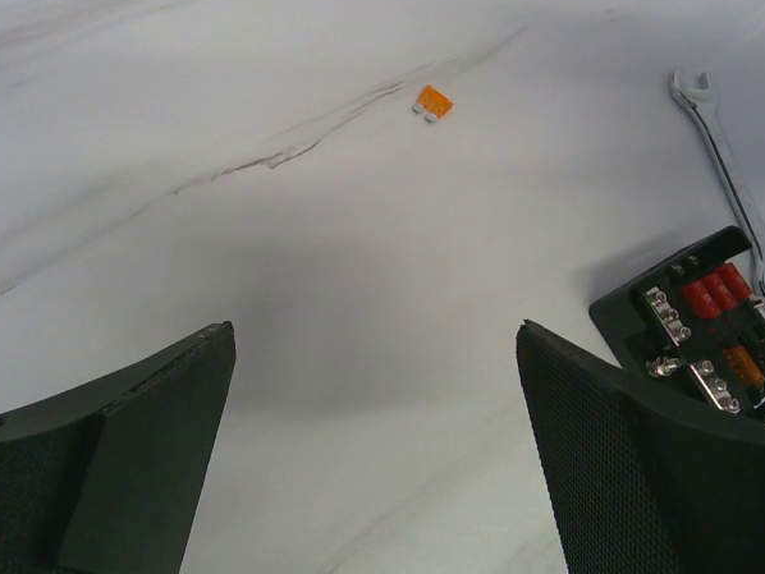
**Question:** How far must I translate sideways so my jaws align with the silver wrench @ x=697, y=100 (metres)?
**Answer:** 0.221 meters right

**Question:** Advance the TCP 0.09 meters along its approach direction: would it remain short of the silver wrench @ x=697, y=100?
**Answer:** yes

